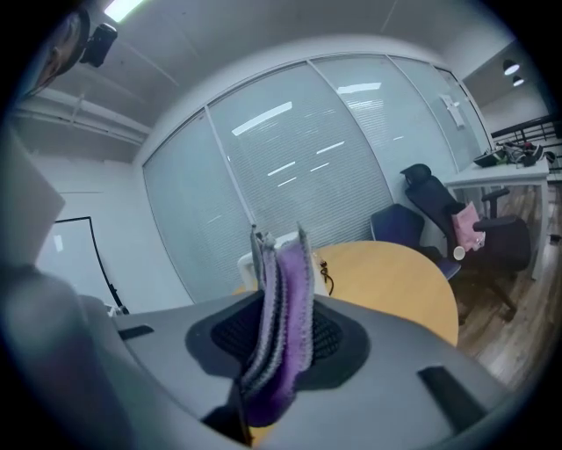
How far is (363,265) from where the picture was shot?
0.48 metres

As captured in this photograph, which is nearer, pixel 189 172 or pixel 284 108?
pixel 284 108

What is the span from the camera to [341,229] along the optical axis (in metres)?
0.94

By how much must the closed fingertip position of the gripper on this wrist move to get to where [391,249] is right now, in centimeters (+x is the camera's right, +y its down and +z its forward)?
(48.4, 5.7, 37.7)

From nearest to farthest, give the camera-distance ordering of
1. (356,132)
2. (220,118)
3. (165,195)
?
(356,132) < (220,118) < (165,195)

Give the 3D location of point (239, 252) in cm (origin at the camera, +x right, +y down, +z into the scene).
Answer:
(-35.5, 23.2, 104.0)

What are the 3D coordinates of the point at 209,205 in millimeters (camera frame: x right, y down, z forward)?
(-615, -160, 1022)

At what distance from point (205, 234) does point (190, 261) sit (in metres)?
0.35

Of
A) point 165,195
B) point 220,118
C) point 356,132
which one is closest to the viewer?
point 356,132

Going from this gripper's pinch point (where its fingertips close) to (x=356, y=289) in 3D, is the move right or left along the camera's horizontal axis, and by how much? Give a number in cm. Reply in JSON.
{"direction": "right", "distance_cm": 24.9}

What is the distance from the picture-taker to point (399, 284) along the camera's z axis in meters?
0.29

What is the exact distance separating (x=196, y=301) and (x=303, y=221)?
1.41m

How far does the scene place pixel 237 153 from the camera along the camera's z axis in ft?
3.13

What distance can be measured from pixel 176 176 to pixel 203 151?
37.4 cm

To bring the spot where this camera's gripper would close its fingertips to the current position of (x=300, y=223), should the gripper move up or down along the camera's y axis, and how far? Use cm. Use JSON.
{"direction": "up", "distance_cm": 5.7}

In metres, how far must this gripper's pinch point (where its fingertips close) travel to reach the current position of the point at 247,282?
0.27

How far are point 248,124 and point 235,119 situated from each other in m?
0.15

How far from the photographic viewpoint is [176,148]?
997 mm

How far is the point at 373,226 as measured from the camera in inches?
32.50

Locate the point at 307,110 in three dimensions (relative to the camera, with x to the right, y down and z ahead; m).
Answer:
(0.199, -0.909, 0.856)

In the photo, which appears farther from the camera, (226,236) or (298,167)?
(226,236)

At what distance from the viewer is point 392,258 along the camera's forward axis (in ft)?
1.37

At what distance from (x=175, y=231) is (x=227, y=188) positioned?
2.366 ft

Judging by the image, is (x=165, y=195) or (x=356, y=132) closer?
(x=356, y=132)

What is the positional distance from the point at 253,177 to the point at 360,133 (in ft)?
3.01

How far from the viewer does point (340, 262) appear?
60.8 cm

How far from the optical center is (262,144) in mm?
928
